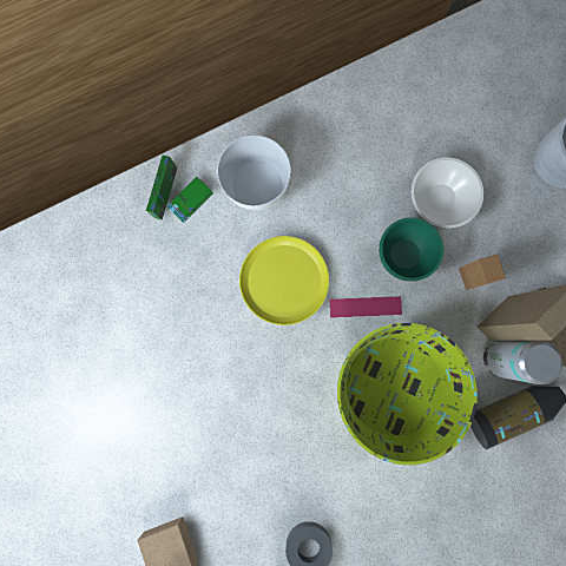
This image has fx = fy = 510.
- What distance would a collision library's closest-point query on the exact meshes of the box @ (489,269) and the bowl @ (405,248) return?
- 3.7 cm
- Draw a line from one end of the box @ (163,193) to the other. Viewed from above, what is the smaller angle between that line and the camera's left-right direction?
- 75°
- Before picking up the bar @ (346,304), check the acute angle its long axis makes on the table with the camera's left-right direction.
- 2°
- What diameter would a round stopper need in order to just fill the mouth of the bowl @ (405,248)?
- 8.4 cm
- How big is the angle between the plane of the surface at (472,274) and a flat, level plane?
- 90°
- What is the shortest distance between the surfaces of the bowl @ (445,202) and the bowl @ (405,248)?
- 0.7 cm
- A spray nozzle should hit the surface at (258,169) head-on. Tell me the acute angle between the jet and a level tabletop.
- 90°
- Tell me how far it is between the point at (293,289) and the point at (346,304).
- 8.3 cm
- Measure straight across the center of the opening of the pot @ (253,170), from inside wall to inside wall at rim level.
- 10.1 cm
